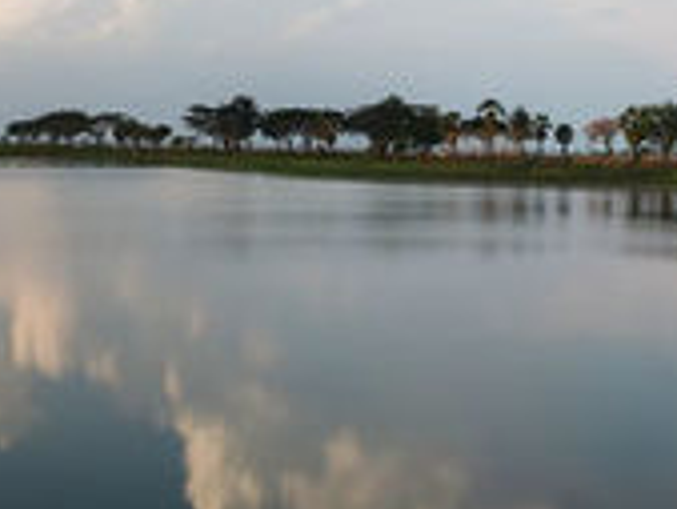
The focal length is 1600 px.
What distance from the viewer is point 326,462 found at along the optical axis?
67.4 feet

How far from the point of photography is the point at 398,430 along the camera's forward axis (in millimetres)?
23049

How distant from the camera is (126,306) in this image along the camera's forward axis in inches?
1448

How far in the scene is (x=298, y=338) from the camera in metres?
32.7

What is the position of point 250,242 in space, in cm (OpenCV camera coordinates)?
(-374, -49, 5918)

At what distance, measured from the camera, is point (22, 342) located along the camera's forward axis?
30247 millimetres

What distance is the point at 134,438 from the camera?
70.3 ft

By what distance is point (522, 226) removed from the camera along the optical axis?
7575 centimetres

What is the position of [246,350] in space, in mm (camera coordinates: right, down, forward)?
(-2004, 1784, 30496)

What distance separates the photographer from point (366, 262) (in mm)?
51718

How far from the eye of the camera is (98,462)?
1979 centimetres

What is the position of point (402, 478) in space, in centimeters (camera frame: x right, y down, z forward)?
(56, 265, 1974)
